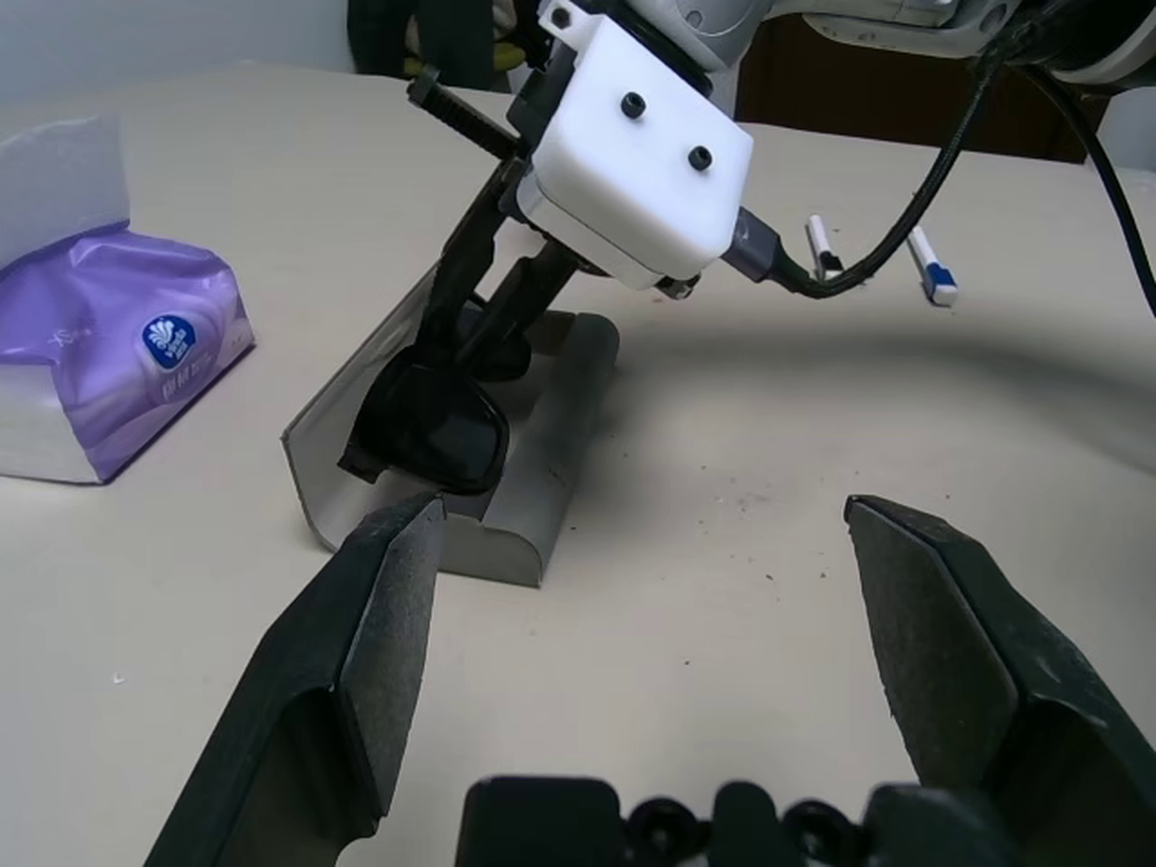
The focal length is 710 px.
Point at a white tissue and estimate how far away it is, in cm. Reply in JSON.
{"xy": [62, 170], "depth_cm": 28.5}
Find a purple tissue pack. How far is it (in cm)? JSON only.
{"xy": [121, 324], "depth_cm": 29.2}
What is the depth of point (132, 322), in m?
0.295
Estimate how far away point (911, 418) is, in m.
0.309
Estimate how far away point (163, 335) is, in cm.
30.2
